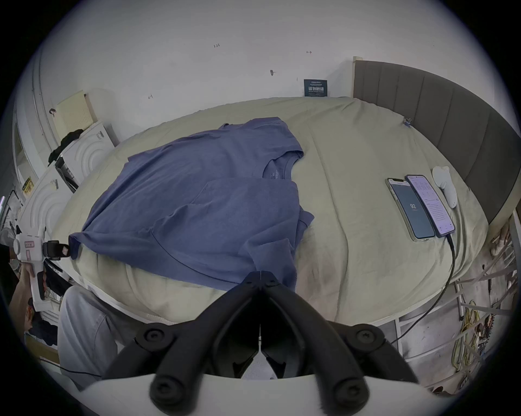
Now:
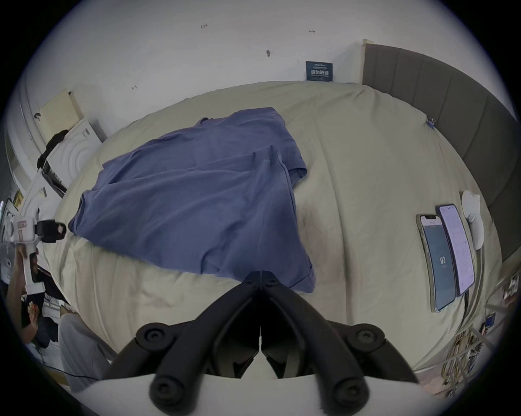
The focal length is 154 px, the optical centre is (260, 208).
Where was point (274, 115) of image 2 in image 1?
[280, 121]
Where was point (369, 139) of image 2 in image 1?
[350, 136]
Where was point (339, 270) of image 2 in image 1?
[328, 202]
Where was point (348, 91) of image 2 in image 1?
[339, 103]
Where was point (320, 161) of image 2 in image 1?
[313, 149]
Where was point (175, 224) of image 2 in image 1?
[215, 183]
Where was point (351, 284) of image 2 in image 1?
[338, 210]
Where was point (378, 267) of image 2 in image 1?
[356, 203]
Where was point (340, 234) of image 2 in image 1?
[327, 185]
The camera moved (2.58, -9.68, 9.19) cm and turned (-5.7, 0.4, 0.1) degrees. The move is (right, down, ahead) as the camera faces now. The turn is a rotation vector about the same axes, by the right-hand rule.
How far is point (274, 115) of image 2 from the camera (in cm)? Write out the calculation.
Match in image 1: (280, 121)
Lens distortion: too large to triangulate
Depth ≈ 28.0 cm
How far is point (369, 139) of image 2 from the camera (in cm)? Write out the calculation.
Match in image 1: (350, 136)
Lens distortion: too large to triangulate
Depth ≈ 24.3 cm
